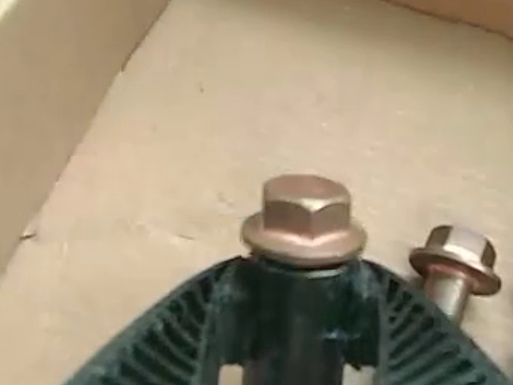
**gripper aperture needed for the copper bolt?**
0.018 m

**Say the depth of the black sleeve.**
0.109 m

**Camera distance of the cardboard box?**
0.147 m

